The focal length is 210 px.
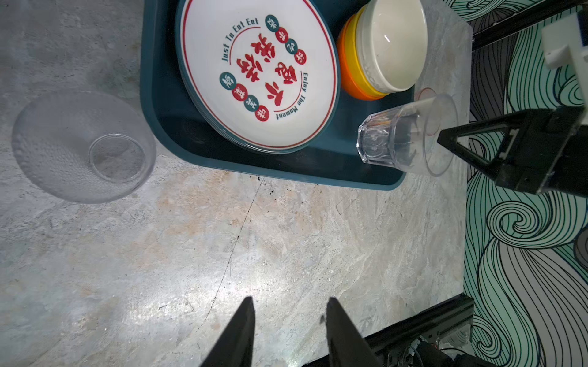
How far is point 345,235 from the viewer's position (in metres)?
0.363

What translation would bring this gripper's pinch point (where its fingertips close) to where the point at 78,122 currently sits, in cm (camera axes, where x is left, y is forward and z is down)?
(14.0, 4.3, -9.2)

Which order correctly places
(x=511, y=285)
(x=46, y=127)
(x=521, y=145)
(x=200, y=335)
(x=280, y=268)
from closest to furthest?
1. (x=46, y=127)
2. (x=521, y=145)
3. (x=200, y=335)
4. (x=280, y=268)
5. (x=511, y=285)

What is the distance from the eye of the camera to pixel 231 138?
218 mm

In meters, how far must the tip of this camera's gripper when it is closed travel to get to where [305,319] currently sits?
0.272

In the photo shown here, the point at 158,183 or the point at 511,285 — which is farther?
the point at 511,285

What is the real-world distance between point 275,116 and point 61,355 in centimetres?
31.0

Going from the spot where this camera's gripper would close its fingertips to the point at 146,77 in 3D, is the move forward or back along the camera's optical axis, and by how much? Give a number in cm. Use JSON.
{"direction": "forward", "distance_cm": 6.5}

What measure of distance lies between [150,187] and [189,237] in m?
0.067

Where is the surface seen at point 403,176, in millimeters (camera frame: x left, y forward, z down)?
(-176, 320, -17)

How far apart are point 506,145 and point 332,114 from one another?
18.2cm

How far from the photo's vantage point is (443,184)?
52.2 centimetres

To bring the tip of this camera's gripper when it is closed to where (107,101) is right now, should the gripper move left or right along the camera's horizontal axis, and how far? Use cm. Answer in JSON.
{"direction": "left", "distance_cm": 12.7}

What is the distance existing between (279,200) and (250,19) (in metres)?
0.212

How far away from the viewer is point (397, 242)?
435 millimetres

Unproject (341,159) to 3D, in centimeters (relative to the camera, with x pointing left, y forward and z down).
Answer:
(-8.8, 35.0, -4.6)

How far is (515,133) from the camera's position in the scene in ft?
0.648

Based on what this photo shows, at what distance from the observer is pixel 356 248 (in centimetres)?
37.6

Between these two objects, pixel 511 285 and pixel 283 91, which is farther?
pixel 511 285

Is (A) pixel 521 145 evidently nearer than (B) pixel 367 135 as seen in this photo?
Yes

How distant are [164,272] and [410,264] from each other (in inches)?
18.75

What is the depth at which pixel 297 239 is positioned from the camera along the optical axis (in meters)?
0.315

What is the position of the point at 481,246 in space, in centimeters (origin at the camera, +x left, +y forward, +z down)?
(-57.0, 61.2, 15.9)

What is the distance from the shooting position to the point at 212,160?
0.183 meters

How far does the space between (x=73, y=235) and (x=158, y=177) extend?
0.087m

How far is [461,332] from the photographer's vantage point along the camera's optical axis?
579mm

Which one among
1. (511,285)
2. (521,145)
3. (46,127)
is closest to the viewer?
(46,127)
